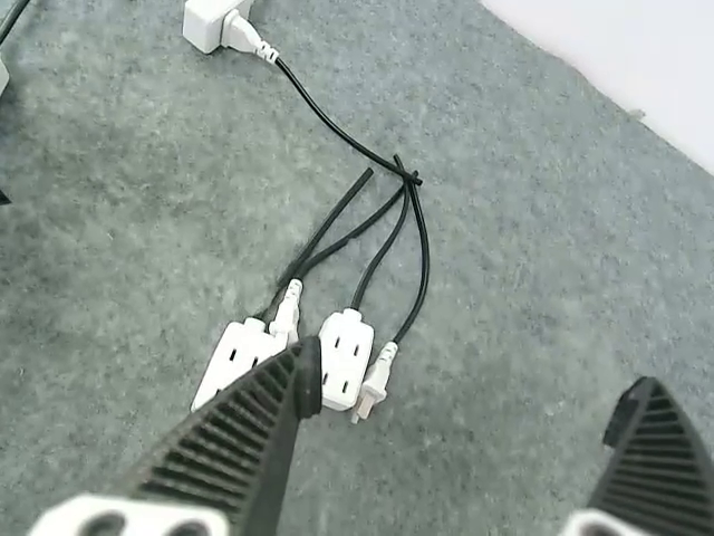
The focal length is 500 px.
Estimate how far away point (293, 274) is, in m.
0.300
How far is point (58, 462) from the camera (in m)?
0.230
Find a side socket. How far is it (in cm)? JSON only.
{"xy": [237, 355], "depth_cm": 25.7}
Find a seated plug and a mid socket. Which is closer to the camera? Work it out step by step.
Seated plug: at (248, 29), depth ~ 32.5 cm
Mid socket: at (344, 355), depth ~ 27.7 cm
Comparison: 27.7 < 32.5
Closer: mid socket
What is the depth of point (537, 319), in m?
0.351
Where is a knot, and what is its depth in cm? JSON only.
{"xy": [407, 178], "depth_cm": 35.0}
